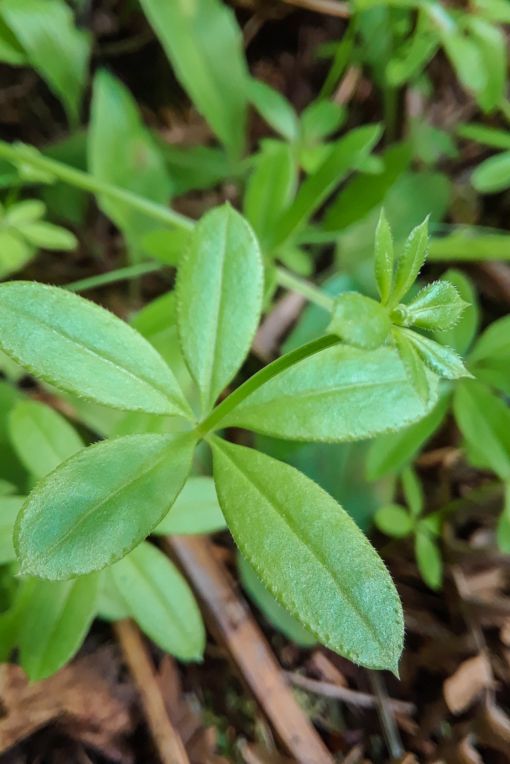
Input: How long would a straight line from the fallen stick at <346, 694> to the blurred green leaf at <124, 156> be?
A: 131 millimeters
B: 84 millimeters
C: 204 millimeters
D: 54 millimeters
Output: A
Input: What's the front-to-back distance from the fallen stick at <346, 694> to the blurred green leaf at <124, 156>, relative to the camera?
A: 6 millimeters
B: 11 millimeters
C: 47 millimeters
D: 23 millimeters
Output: D
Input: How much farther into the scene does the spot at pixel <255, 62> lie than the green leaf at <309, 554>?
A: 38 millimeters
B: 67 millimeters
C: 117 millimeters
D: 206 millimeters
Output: C
